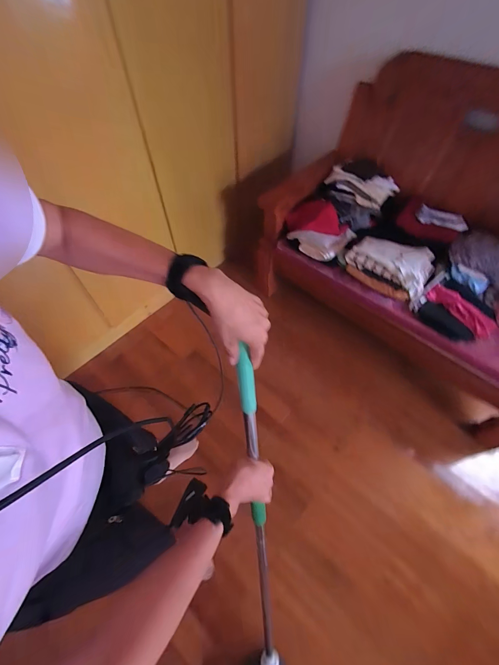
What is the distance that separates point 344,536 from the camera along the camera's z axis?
1.12 m

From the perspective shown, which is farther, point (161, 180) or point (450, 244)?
point (450, 244)

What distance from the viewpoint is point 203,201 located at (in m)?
1.03

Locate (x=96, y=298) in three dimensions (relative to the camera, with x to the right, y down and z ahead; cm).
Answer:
(-75.7, -16.6, 144.5)

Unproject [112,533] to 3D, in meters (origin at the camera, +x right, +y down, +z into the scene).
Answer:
(-0.232, 0.341, 0.496)

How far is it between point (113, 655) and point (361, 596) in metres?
1.06

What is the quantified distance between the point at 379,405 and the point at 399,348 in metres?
0.29

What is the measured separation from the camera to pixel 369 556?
1.07m

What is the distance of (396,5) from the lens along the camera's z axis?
42.49 inches

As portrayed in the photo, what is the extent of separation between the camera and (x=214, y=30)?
0.61m

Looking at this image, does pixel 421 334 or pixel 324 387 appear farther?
pixel 324 387

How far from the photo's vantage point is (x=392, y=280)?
120.1cm

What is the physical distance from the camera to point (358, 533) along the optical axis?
3.687 ft

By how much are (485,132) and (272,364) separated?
1302mm

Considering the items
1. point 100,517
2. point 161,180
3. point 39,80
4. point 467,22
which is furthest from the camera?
point 467,22

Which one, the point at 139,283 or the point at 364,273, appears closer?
the point at 364,273

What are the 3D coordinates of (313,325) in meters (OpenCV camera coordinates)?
(0.338, -0.038, 1.555)

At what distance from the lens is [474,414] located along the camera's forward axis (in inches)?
53.44

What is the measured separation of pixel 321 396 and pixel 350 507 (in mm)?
464

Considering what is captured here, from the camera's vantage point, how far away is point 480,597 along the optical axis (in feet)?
3.55

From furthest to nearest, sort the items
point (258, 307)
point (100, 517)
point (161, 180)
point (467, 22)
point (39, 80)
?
point (467, 22) → point (161, 180) → point (39, 80) → point (100, 517) → point (258, 307)

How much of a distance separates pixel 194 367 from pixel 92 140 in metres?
1.03

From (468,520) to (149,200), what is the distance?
1838 millimetres
